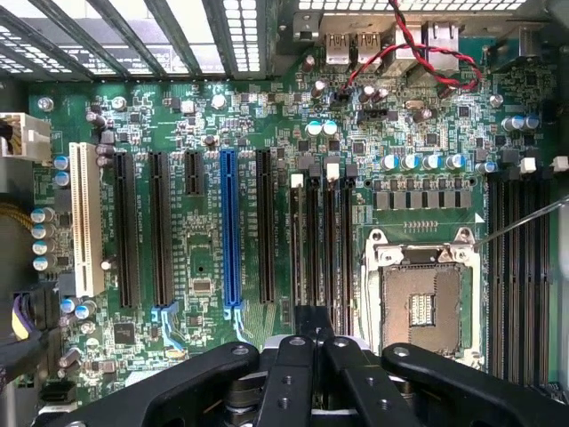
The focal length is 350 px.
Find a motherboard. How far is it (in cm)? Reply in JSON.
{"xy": [216, 206], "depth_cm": 21.1}
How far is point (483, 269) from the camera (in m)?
0.220
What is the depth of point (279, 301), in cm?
21.4
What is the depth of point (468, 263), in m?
0.218
